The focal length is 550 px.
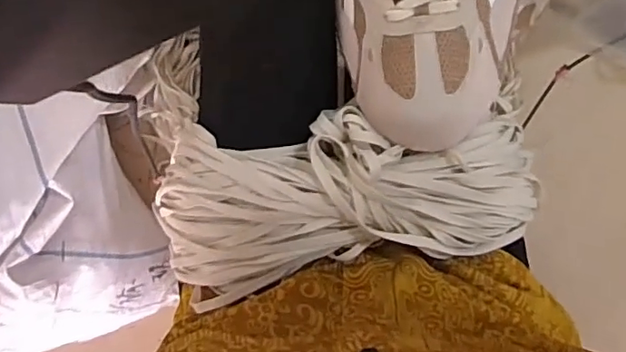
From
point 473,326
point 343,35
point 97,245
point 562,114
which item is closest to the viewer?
point 473,326

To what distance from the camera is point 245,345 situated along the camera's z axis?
368mm

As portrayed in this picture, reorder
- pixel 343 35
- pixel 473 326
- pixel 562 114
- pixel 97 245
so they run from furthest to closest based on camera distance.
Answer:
pixel 562 114, pixel 97 245, pixel 343 35, pixel 473 326

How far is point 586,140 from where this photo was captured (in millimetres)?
819

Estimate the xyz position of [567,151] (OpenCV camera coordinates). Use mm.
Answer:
(379, -36, 817)

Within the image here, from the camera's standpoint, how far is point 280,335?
390 mm

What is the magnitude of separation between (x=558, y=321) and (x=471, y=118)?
0.181m

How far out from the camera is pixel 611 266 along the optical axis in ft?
2.789

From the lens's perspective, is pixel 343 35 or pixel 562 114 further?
pixel 562 114

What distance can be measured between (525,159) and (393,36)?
0.161m

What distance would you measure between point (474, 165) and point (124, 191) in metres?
0.502

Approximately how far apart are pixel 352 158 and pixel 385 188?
1.33 inches

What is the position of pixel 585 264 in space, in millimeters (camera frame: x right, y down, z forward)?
(422, 137, 849)

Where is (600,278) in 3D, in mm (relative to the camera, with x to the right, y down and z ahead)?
(446, 159, 851)

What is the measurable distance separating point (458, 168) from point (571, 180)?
501 mm

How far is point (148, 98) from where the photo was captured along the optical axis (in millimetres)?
774

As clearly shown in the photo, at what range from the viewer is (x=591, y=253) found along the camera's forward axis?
0.849 meters

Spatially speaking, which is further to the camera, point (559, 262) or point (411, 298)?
point (559, 262)

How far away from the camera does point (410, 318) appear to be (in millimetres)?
397

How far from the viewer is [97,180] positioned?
2.367ft

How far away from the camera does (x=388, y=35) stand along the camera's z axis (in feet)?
1.324

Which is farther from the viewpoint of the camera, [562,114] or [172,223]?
[562,114]

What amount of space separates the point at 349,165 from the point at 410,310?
0.115 metres
